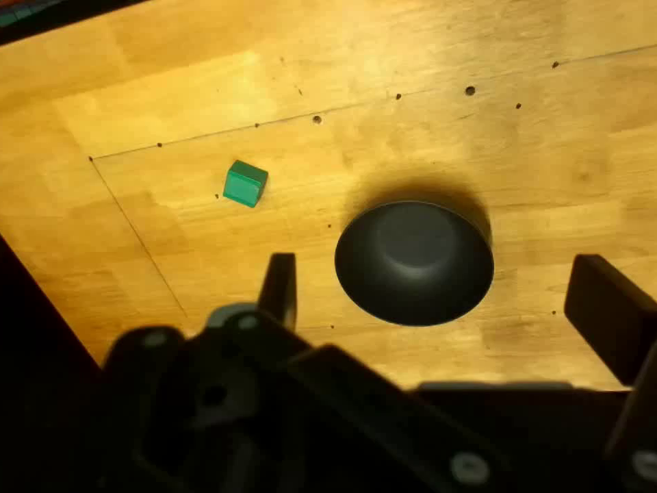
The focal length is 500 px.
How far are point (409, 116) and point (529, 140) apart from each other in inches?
4.85

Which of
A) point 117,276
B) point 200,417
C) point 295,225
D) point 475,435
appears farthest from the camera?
point 117,276

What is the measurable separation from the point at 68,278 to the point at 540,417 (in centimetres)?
80.7

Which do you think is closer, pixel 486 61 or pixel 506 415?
pixel 506 415

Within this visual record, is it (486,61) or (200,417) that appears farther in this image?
(486,61)

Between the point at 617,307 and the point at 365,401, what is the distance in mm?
86

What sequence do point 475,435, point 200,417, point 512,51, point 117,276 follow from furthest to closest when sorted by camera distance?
point 117,276 → point 512,51 → point 200,417 → point 475,435

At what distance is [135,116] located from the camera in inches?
23.30

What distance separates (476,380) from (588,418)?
65.3 cm

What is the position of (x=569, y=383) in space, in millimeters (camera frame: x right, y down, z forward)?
(322, 184, 660)

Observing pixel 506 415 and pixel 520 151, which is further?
pixel 520 151

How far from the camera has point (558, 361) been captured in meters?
0.65

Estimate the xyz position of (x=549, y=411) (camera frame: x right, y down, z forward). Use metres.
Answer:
(0.039, 0.029, 0.088)

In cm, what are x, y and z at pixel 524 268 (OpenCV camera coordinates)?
(23.0, 2.5, 58.2)

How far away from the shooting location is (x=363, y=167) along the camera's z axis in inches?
22.06

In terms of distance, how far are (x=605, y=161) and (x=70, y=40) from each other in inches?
22.91

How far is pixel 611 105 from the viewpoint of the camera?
18.42 inches

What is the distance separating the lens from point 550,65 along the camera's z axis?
46.3 centimetres

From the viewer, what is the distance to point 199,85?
0.55m

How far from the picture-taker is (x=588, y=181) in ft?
1.68

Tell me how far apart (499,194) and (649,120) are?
5.98 inches

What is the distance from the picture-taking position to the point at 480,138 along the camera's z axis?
511 mm

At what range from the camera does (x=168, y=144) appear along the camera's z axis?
0.60 m
